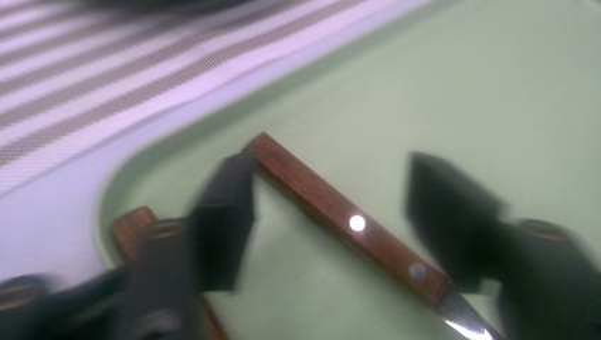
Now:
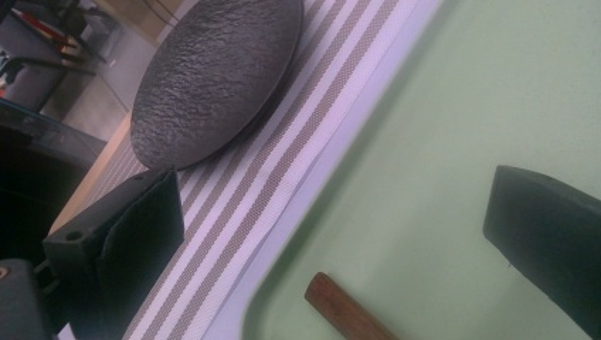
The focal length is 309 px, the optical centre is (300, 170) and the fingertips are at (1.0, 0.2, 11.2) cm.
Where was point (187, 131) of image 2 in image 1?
out of view
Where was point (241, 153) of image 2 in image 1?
[179, 22]
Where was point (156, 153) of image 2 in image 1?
out of view
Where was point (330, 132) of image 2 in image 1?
[292, 49]
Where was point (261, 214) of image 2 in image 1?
[180, 85]
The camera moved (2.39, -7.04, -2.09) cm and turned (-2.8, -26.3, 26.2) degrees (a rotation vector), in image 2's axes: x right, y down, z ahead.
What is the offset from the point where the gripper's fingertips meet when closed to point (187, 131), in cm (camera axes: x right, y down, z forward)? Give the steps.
In image 1: out of view, so can't triangulate
Depth ≈ 27.1 cm
Right of the camera = (x - centre x) * depth / focal length = (187 - 300) * 27.1 / 309 = -9.9 cm
Down from the camera = (y - centre y) * depth / focal length = (131 - 170) * 27.1 / 309 = -3.4 cm
From the fingertips = (right, down, depth) - fingertips = (-9.9, -3.4, 27.1) - (1.0, 0.2, 11.2) = (-10.9, -3.6, 15.9) cm
If I closed now, would that point be between the fingertips? no
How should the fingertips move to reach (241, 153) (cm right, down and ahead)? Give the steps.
In image 1: (179, 22)
Lens distortion: small
Corrected for the turn = (179, 22) rotated by (2.8, 26.3, -26.2) degrees = (270, 53)
Disparity in y = 53 - 153 = -100 px
Pixels from centre = 53 - 170 = -117 px
Depth = (focal length * move down - pixels from centre * move ahead) / disparity = (309 * (-7.04) - (-117) * (-2.09)) / (-100) = (-2175.36 - 244.53) / (-100) = -2419.89 / (-100) = 24.2 cm
Right of the camera = (x - centre x) * depth / focal length = (241 - 300) * 24.2 / 309 = -4.6 cm
Down from the camera = (y - centre y) * depth / focal length = (153 - 170) * 24.2 / 309 = -1.3 cm
From the fingertips = (right, down, depth) - fingertips = (-4.6, -1.3, 24.2) - (1.0, 0.2, 11.2) = (-5.6, -1.5, 13.0) cm
If I closed now, would that point be between the fingertips? no
